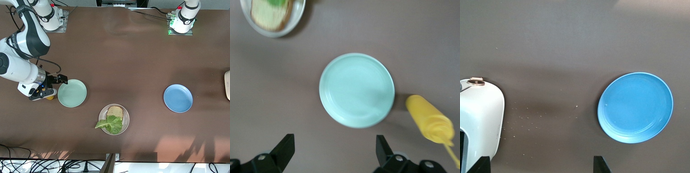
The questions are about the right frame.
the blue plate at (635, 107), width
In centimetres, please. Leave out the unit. 19.8
